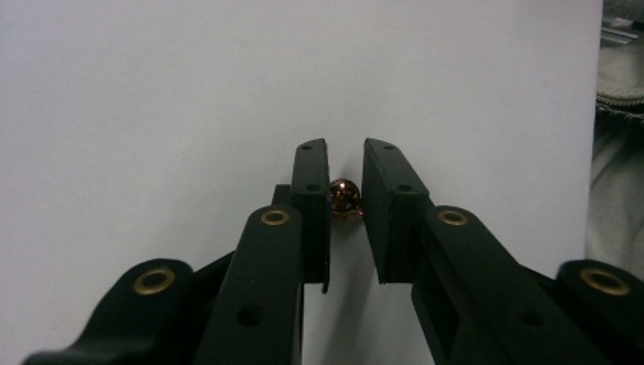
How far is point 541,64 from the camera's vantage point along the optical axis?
136 millimetres

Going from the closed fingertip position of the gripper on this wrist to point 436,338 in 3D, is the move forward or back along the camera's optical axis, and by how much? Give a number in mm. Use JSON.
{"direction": "back", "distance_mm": 42}

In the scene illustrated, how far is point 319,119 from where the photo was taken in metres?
0.13

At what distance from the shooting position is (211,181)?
121mm

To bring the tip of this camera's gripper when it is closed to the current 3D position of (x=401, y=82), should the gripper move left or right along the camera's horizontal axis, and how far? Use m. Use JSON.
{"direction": "right", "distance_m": 0.023}

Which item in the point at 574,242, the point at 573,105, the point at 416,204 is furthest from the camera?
the point at 573,105

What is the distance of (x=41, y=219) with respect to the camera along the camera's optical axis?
117mm

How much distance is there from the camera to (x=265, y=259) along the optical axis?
0.209 ft

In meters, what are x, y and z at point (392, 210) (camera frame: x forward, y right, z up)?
(0.080, 0.017, -0.007)

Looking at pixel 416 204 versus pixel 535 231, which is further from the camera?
pixel 535 231

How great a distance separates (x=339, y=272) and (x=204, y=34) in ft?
0.40

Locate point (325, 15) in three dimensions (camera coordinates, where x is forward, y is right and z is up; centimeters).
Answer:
(15.2, 0.2, 7.7)

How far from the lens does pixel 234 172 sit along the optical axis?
0.12 meters

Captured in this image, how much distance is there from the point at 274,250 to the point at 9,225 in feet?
0.37

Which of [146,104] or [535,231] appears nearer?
[535,231]

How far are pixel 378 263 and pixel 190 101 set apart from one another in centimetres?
10.0

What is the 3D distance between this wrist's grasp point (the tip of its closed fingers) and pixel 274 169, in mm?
30

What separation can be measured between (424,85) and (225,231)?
96 millimetres

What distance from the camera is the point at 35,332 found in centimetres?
10.3

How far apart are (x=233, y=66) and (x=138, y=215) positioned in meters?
0.07

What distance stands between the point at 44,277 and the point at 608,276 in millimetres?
155

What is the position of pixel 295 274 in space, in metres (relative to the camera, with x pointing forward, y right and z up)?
(0.060, -0.005, -0.017)

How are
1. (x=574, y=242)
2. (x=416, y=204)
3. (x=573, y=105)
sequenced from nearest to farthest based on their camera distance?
(x=416, y=204) < (x=574, y=242) < (x=573, y=105)

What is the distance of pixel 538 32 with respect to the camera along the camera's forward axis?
143 millimetres

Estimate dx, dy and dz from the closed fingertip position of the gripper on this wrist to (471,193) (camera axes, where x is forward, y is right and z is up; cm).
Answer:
(0.4, 4.3, -0.2)

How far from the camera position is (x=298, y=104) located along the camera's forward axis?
13.3 cm

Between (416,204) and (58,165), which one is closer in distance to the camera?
(416,204)
